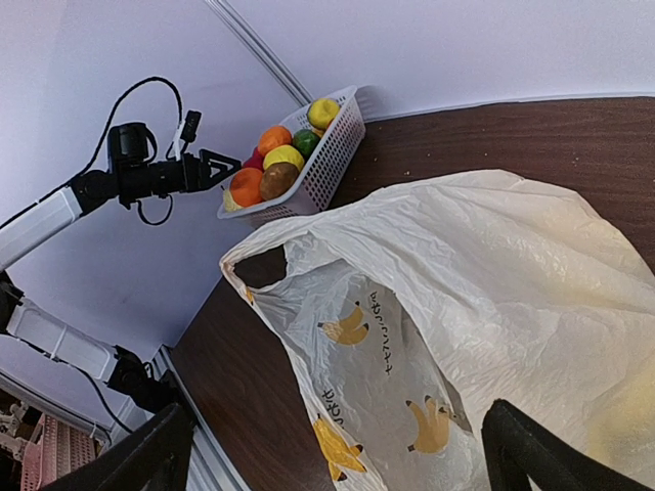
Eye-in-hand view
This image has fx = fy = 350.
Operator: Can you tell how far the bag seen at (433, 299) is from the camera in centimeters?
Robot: 16.6
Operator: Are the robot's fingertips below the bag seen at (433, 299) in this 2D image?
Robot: yes
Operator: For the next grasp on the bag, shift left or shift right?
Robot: right
